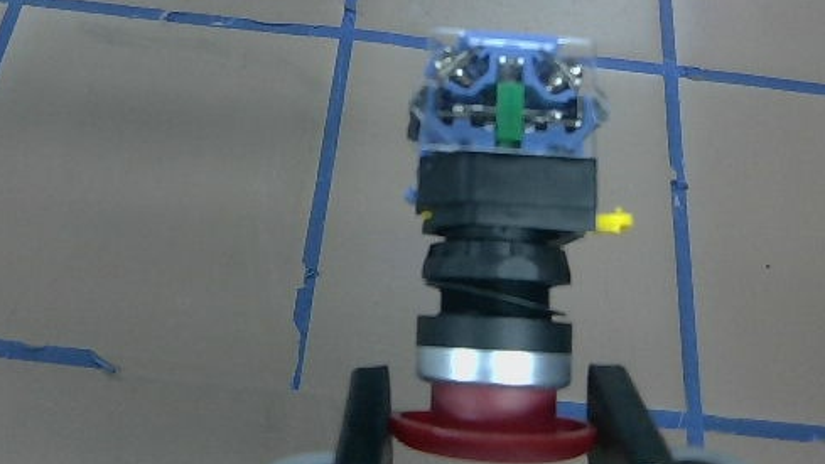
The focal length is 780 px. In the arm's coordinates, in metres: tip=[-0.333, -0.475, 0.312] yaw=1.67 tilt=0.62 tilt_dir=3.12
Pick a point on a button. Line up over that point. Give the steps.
Button: at (503, 215)
Going straight down, the gripper lands at: (487, 413)
Error right in the picture ≈ -0.001 m
Error up in the picture ≈ 0.026 m
Picture right, in the arm's axes = (cos(yaw), sin(yaw)) = (cos(1.67), sin(1.67)) = (-0.099, 0.995)
Picture up, in the arm's axes = (-sin(yaw), cos(yaw)) = (-0.995, -0.099)
Move = error right × picture right + error up × picture up = -0.001 × (-0.099, 0.995) + 0.026 × (-0.995, -0.099) = (-0.026, -0.004) m
Target = tip + move = (-0.333, -0.475) + (-0.026, -0.004) = (-0.359, -0.479) m
Distance to move = √((-0.026)² + (-0.004)²) = 0.026 m
Lined up already (within 0.02 m)? 0.026 ≥ 0.02, so no
